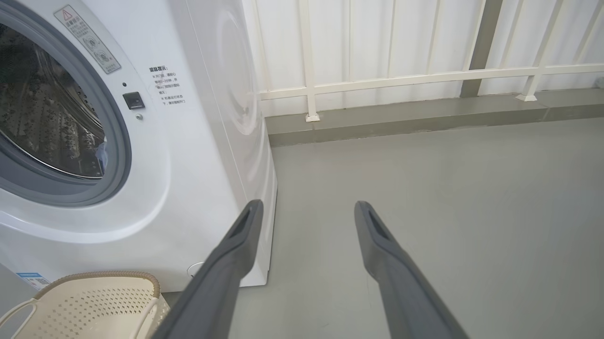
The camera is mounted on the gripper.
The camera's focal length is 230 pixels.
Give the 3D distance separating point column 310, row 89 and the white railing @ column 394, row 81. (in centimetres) It's about 40.9 cm.
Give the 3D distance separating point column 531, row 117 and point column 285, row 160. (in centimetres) It's about 121.3 cm.
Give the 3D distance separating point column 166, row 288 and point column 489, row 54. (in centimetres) It's about 158.0 cm.
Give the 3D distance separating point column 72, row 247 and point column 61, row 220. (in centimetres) It's about 6.0 cm.
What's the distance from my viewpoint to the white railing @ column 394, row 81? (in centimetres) 111.7 cm or so.
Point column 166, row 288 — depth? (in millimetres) Around 514 mm.
